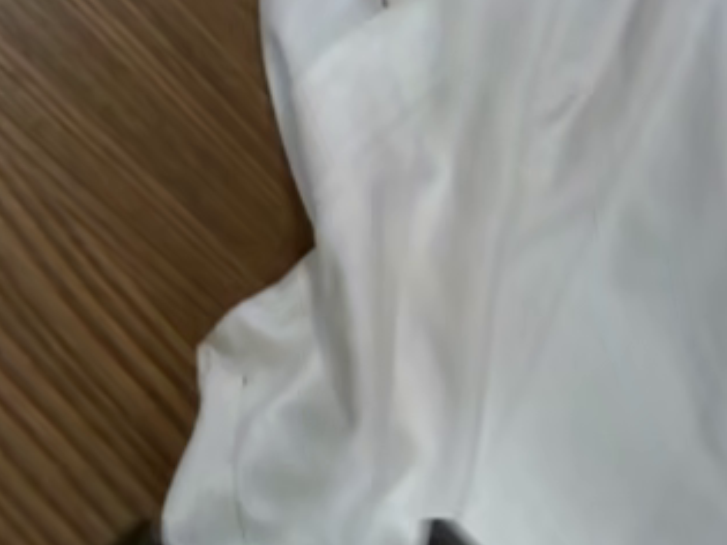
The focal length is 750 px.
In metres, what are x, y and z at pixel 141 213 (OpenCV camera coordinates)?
(-0.057, -0.015, 0.190)

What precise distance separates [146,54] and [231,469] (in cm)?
11.5

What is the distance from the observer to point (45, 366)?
0.612 ft

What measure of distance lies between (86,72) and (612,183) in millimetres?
161

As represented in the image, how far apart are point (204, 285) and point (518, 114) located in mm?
105

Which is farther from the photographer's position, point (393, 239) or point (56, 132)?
point (393, 239)

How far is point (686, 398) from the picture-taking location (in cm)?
27.1

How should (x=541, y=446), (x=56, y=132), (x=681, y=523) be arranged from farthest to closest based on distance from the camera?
(x=681, y=523), (x=541, y=446), (x=56, y=132)

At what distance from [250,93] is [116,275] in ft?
0.194

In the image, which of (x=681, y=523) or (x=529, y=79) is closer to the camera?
(x=529, y=79)

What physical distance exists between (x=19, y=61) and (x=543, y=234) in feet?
0.513

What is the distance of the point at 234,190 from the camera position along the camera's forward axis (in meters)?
0.199

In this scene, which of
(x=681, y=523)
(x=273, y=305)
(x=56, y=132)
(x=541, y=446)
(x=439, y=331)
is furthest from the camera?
(x=681, y=523)

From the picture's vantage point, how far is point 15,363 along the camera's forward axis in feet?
0.602

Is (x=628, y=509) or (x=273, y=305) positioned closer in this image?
(x=273, y=305)

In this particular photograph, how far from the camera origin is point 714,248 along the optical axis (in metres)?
0.264

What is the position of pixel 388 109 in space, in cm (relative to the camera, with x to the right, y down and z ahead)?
(0.7, -4.5, 21.2)

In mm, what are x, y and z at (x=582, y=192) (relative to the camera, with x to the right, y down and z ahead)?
(68, -25, 241)

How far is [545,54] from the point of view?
228 millimetres

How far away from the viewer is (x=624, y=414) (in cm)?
26.1

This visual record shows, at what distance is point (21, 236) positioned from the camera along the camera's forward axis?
0.180 m

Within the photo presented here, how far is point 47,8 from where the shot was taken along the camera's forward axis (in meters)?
0.175

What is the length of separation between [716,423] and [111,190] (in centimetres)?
22.4
